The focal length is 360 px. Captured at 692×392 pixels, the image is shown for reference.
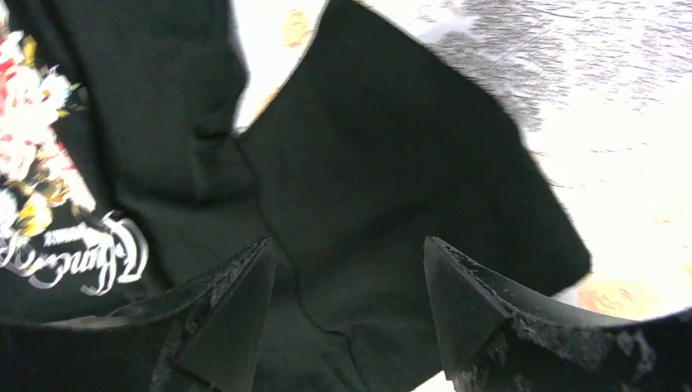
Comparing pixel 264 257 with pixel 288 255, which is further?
pixel 288 255

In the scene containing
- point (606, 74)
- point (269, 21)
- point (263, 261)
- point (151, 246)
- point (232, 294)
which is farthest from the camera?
point (151, 246)

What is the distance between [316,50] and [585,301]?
0.214 metres

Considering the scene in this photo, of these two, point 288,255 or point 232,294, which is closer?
point 232,294

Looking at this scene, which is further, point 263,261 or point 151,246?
point 151,246

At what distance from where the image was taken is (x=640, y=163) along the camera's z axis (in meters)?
0.175

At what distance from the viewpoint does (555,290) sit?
0.203 meters

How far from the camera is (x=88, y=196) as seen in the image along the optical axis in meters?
0.297

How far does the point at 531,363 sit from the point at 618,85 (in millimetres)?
169

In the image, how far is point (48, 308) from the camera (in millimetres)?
348

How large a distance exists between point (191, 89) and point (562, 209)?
24.0 centimetres

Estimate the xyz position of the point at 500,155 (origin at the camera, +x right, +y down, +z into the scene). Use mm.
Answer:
(84, -22, 192)

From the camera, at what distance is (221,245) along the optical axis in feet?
0.879

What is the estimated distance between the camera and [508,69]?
182 millimetres

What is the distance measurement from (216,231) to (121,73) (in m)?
0.130

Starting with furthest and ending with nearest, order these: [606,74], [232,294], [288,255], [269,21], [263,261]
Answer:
[288,255], [269,21], [606,74], [263,261], [232,294]

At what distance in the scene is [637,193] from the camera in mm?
179

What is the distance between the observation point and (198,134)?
248 mm

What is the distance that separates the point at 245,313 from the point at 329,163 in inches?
5.12

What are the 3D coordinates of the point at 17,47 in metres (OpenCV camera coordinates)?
(-0.245, -0.111, 0.269)

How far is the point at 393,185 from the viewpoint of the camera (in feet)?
0.704

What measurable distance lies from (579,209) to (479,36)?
0.107 metres

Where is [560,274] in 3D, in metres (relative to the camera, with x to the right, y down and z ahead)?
(0.122, 0.044, 0.199)
